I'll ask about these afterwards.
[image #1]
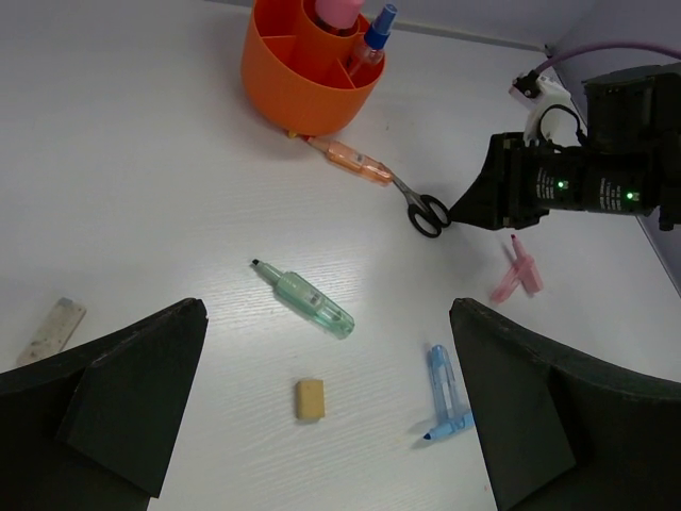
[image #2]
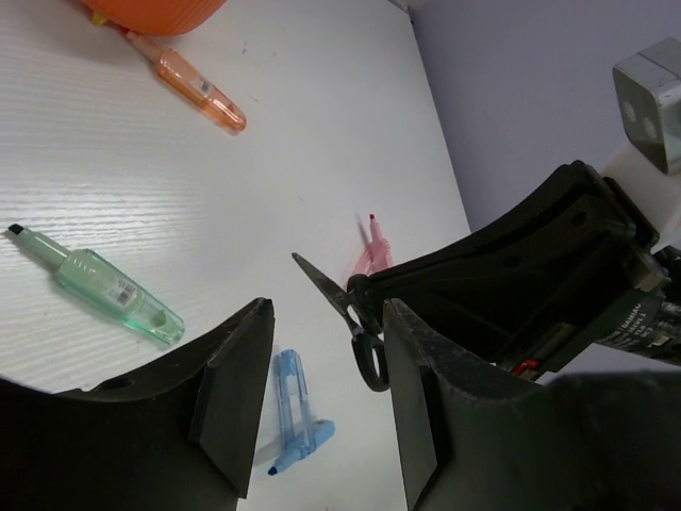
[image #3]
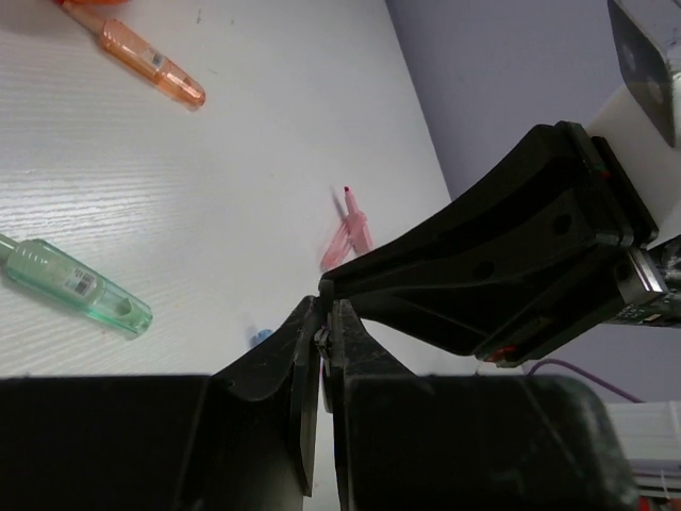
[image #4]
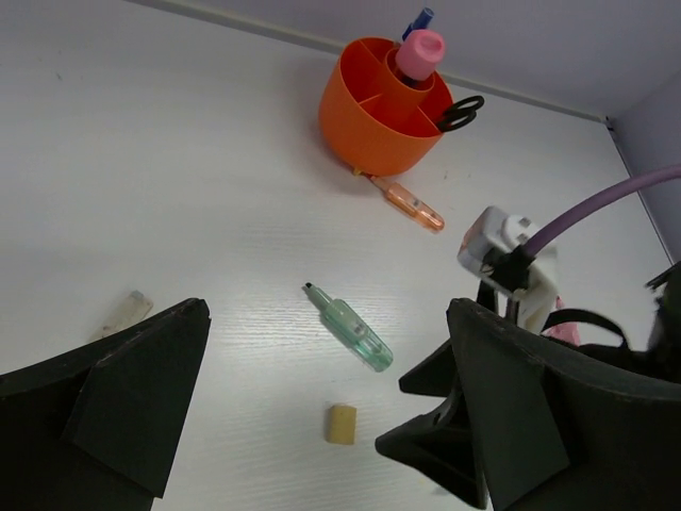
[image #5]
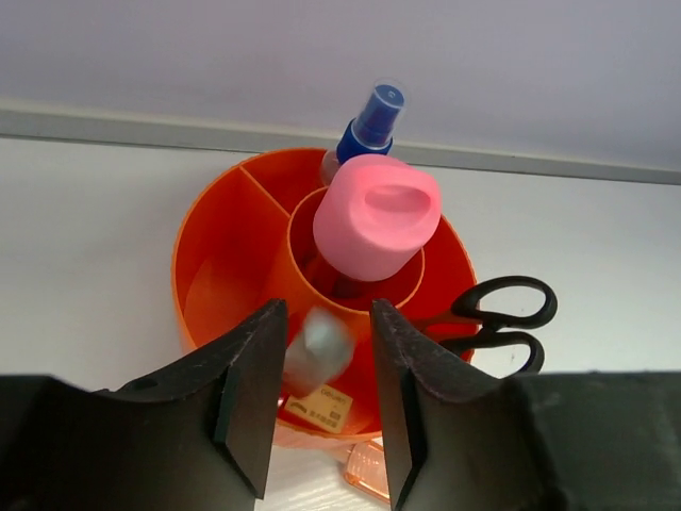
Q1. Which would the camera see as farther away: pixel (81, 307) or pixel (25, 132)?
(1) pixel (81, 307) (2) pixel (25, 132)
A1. (2)

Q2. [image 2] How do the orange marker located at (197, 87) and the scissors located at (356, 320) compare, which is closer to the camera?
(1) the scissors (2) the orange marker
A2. (1)

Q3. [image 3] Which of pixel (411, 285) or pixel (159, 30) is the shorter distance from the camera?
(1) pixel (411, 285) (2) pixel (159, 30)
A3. (1)

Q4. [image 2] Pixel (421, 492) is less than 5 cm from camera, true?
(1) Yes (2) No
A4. (2)

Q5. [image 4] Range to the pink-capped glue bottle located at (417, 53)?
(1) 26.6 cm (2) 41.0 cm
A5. (2)

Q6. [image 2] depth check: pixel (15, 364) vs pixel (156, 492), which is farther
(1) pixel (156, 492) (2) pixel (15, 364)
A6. (2)

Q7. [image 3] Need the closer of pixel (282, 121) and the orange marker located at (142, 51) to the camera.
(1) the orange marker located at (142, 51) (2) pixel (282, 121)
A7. (1)

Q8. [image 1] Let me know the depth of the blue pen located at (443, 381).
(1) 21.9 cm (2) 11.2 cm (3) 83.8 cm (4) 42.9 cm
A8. (4)

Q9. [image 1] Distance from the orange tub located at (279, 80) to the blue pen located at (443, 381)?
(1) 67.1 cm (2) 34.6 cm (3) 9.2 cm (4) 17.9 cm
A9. (2)

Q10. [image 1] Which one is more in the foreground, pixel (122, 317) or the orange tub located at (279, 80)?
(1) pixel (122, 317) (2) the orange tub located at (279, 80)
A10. (1)

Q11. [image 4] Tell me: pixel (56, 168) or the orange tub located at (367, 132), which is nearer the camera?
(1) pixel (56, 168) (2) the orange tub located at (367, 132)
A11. (1)

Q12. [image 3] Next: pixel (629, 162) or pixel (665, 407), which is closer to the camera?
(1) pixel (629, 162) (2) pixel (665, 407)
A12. (1)

